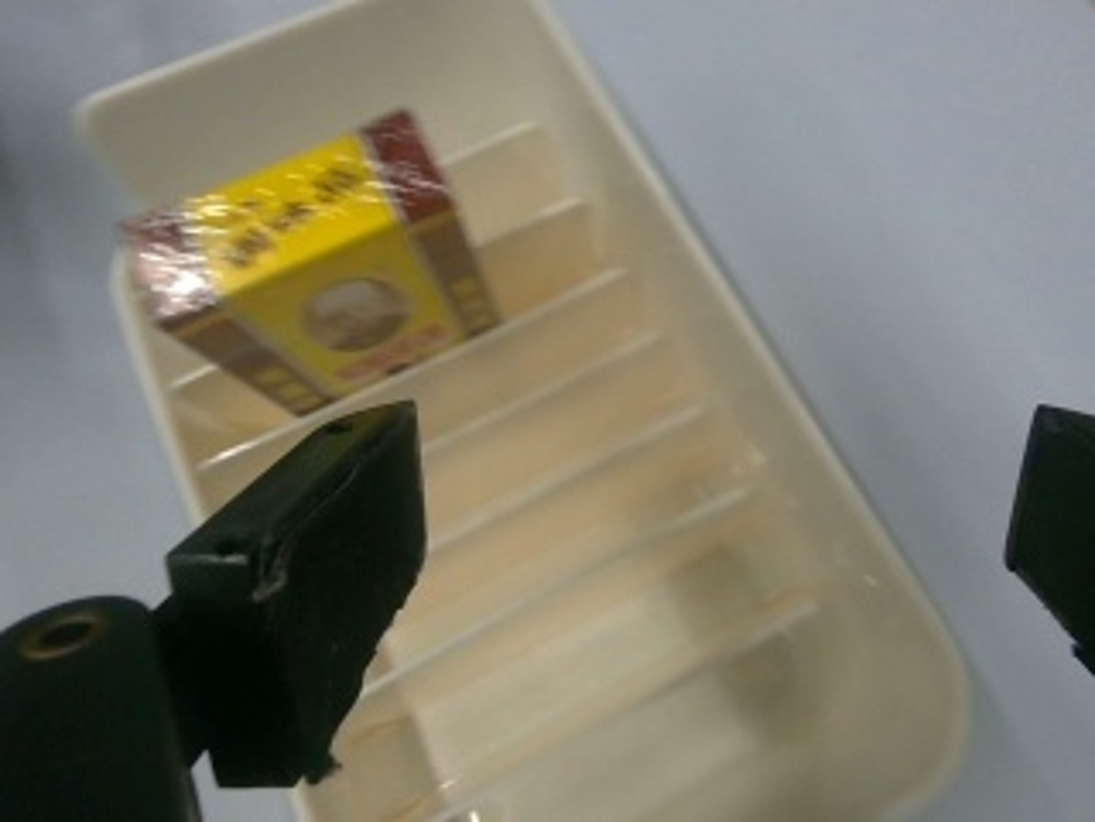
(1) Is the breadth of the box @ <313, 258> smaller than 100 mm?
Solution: yes
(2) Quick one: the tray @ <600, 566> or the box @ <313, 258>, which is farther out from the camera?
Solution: tray
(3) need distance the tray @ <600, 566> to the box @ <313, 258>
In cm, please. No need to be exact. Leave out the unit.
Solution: 12
